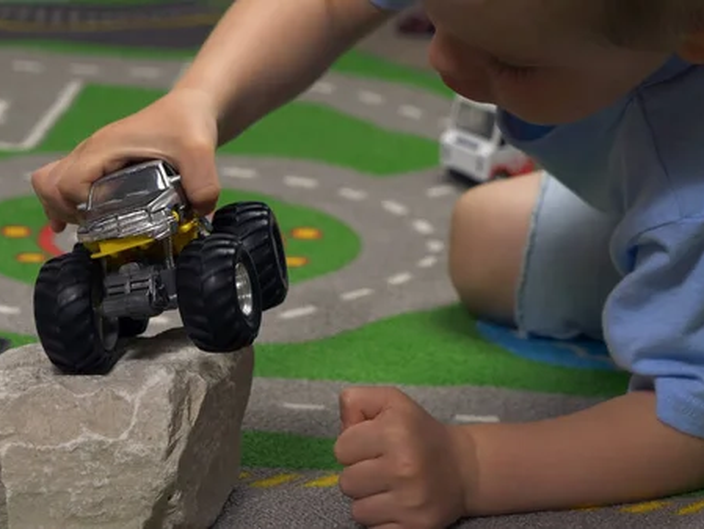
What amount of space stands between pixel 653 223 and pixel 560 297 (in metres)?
0.22

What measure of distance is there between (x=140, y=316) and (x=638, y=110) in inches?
11.5

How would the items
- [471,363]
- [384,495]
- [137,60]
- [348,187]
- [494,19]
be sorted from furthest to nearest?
1. [137,60]
2. [348,187]
3. [471,363]
4. [384,495]
5. [494,19]

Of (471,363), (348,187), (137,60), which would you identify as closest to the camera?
(471,363)

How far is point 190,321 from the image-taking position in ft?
1.76

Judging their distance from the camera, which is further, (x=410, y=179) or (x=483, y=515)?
(x=410, y=179)

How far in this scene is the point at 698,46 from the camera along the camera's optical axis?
0.56 meters

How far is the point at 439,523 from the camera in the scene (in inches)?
23.7

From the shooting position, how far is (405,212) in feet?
3.53

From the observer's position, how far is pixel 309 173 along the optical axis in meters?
1.16

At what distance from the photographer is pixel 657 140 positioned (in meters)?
0.64

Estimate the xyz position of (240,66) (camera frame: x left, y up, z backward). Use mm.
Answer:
(64, 114, -700)

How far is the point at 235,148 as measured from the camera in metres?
1.22

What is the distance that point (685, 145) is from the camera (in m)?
0.63

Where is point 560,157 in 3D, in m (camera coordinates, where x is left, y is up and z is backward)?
(-0.13, 0.07, -0.75)

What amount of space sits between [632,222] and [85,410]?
12.0 inches

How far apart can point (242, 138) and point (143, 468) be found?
760 millimetres

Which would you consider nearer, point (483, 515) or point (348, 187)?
point (483, 515)

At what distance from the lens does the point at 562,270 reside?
87cm

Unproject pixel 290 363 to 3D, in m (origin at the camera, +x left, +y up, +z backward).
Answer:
(0.04, -0.06, -0.78)

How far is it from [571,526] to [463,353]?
217 millimetres

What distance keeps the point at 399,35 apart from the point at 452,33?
1.23m

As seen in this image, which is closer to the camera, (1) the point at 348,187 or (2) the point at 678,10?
(2) the point at 678,10
